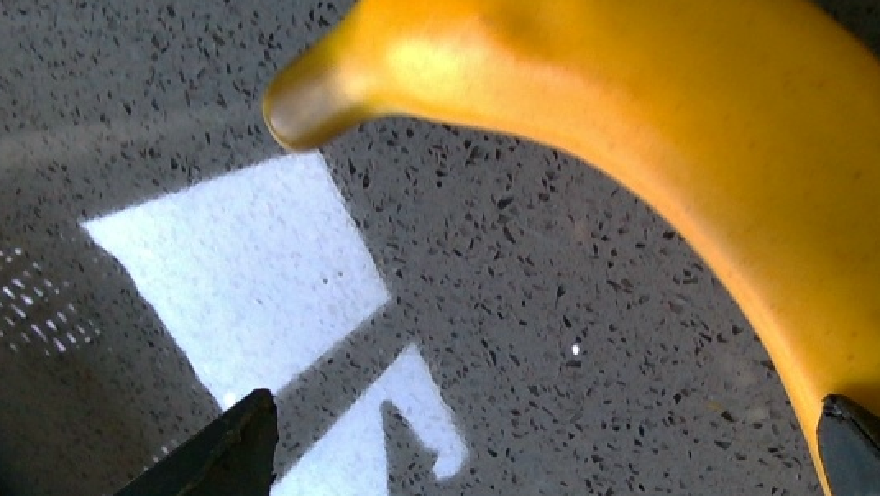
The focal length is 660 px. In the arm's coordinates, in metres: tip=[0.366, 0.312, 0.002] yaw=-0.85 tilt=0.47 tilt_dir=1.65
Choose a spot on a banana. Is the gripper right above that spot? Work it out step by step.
Banana: pixel (609, 36)
Where the gripper would land: (615, 316)
Offset right in the image ≈ 0.005 m
Offset up in the image ≈ 0.054 m
Image right, in the arm's axes = (cos(yaw), sin(yaw)) = (cos(-0.85), sin(-0.85)) = (0.660, -0.751)
Image up, in the arm's axes = (-sin(yaw), cos(yaw)) = (0.751, 0.660)
Move = offset right * image right + offset up * image up = 0.005 * (0.660, -0.751) + 0.054 * (0.751, 0.660) = (0.044, 0.032) m
Target = tip + move = (0.366, 0.312) + (0.044, 0.032) = (0.410, 0.344) m
Distance to move = sqrt(0.044^2 + 0.032^2) = 0.054 m
Lined up (within 0.02 m)? 0.054 >= 0.02, so no
